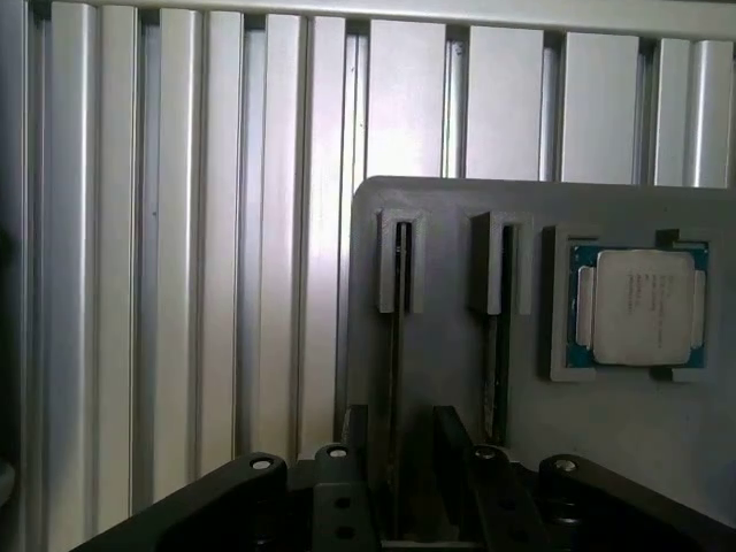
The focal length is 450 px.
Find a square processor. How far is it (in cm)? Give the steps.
Position in the image: (637, 299)
Opposite edges: (570, 305), (704, 306)
Size in pixels = √((704 - 570)² + (306 - 305)²) = 134 px
True size ≈ 5.2 cm
Distance from the camera = focal length × true size / size in pixels = 450 × 5.2 / 134 = 17.5 cm
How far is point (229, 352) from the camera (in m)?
0.179
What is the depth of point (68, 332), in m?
0.174
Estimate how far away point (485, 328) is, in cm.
17.3
